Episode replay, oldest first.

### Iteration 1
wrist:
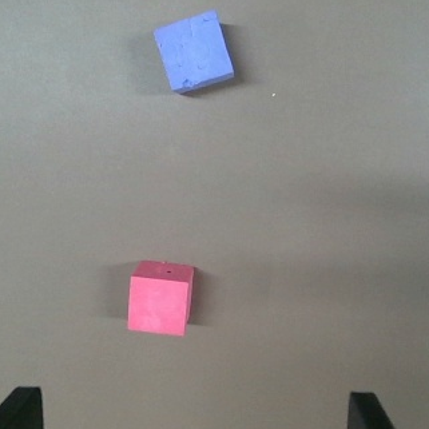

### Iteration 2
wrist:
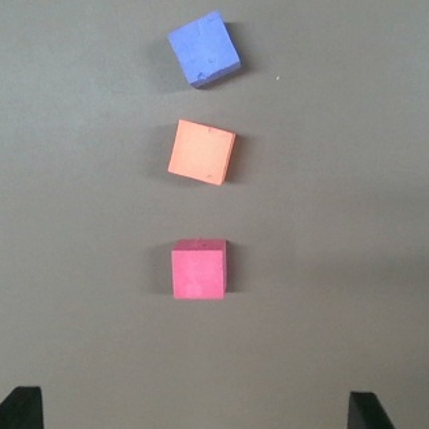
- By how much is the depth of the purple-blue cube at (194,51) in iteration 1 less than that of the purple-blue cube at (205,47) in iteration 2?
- 7.7 cm.
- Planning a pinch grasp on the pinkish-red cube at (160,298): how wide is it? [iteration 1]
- Approximately 6.4 cm.
